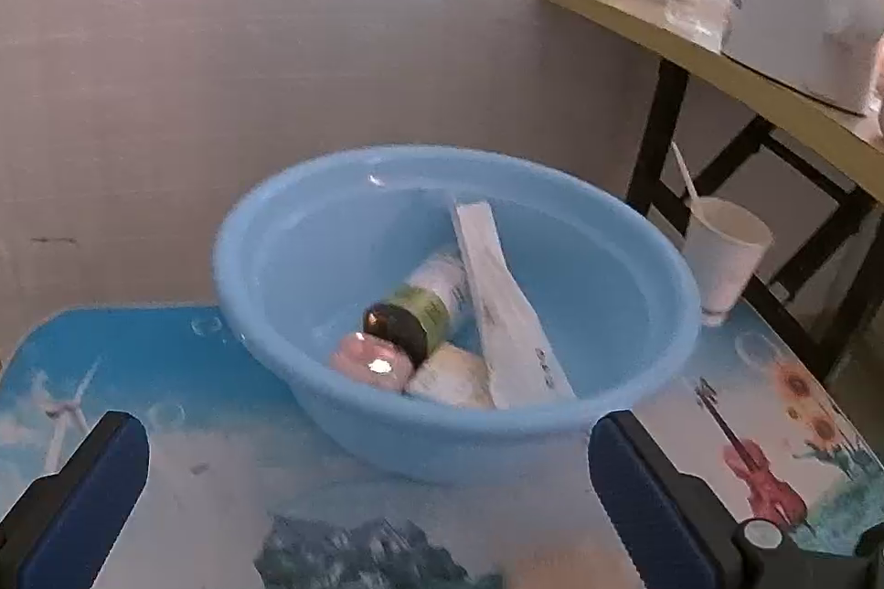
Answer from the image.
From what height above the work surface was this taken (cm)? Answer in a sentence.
The lens's height over the work surface is 24.1 cm.

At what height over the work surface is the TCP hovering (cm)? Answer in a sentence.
The fingertips are 14.1 cm off the work surface.

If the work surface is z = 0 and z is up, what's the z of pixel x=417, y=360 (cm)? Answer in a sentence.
Relative to the work surface, the height of pixel x=417, y=360 is 2.4 cm.

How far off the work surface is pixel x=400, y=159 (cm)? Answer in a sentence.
Measured up from the work surface, pixel x=400, y=159 is at 9.1 cm.

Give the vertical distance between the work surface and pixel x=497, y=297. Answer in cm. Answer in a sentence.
Measured up from the work surface, pixel x=497, y=297 is at 5.1 cm.

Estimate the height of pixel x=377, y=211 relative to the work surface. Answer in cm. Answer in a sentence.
Relative to the work surface, the height of pixel x=377, y=211 is 6.2 cm.

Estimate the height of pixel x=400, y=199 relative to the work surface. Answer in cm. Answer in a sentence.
Pixel x=400, y=199 is 6.7 cm above the work surface.

